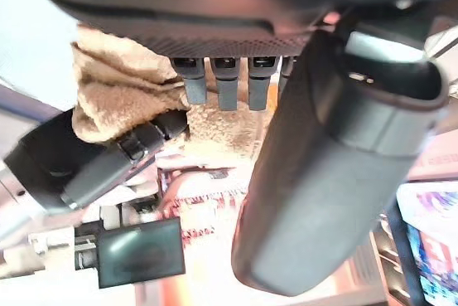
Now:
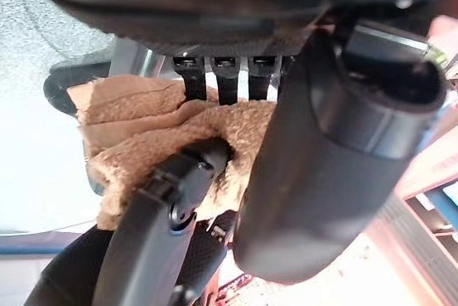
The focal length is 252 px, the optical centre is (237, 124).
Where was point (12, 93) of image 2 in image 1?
out of view
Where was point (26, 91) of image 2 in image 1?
out of view
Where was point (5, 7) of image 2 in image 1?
out of view
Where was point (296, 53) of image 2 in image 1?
on the gripper
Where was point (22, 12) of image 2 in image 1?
out of view
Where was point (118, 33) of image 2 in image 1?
on the gripper
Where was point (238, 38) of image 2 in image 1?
on the gripper
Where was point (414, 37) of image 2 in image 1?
on the gripper
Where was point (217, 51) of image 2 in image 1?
on the gripper
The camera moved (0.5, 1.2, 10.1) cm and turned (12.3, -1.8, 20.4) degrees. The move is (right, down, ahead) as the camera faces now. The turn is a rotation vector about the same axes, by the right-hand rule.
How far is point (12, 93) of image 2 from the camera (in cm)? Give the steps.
In image 1: out of view, so can't triangulate
Depth ≈ 59.5 cm
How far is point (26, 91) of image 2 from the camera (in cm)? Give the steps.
In image 1: out of view, so can't triangulate
Depth ≈ 60.8 cm
